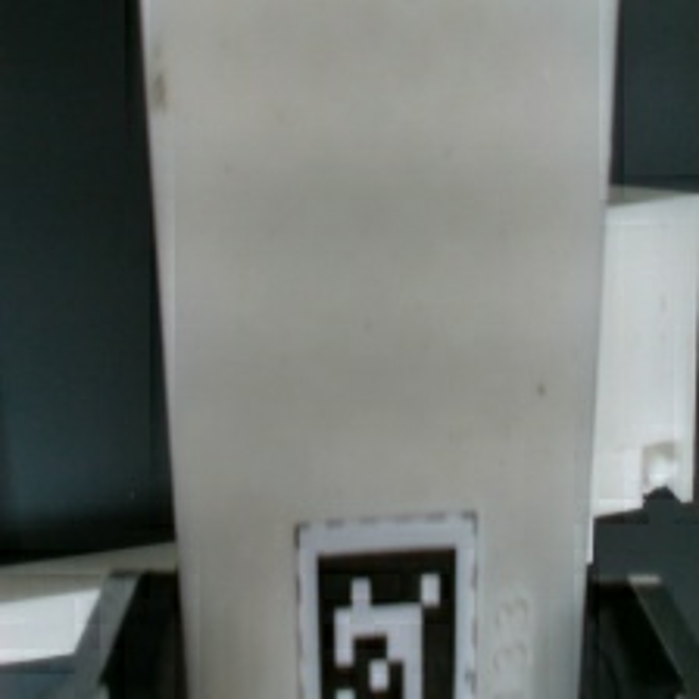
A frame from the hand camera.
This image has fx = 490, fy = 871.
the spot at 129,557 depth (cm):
29.4
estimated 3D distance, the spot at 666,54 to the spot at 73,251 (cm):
34.2
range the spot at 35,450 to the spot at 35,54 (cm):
12.7
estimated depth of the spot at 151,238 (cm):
28.1
